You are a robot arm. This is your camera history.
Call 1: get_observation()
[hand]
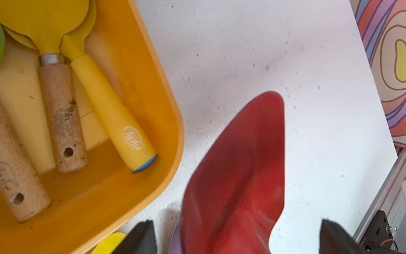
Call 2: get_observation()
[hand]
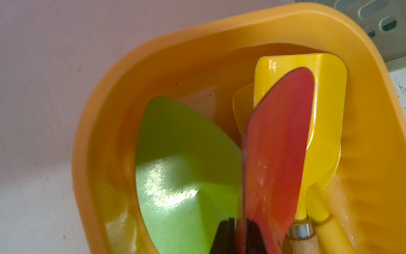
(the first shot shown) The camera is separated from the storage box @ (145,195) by 21.0 cm.
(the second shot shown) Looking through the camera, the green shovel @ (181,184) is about 16.0 cm away.
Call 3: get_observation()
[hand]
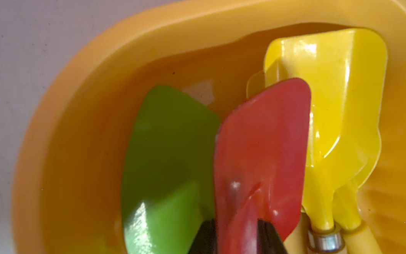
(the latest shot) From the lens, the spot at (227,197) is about 8.7 cm away.
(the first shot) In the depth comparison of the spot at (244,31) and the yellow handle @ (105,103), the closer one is the yellow handle @ (105,103).
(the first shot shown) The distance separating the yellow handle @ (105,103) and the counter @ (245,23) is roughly 22.0 cm.
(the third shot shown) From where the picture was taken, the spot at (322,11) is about 9.7 cm away.
